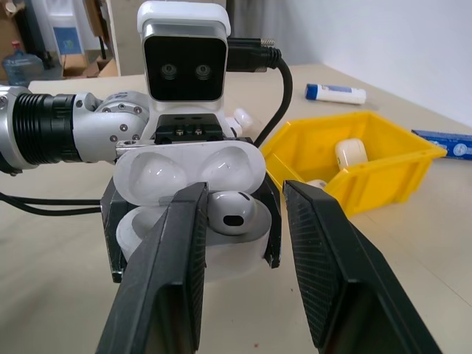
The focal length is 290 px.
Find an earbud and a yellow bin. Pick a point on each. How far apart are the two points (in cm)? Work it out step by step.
Earbud: pixel (231, 208), depth ≈ 10.3 cm
Yellow bin: pixel (299, 154), depth ≈ 41.6 cm
Offset in the image plane ≈ 10.4 cm
Depth offset = 41.6 − 10.3 = 31.3 cm
Total distance = √(offset in the image plane² + depth offset²) = √(10.4² + 31.3²) = 33.0 cm
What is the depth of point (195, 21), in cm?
14.4
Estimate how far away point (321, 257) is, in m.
0.065
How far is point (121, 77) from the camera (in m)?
0.718
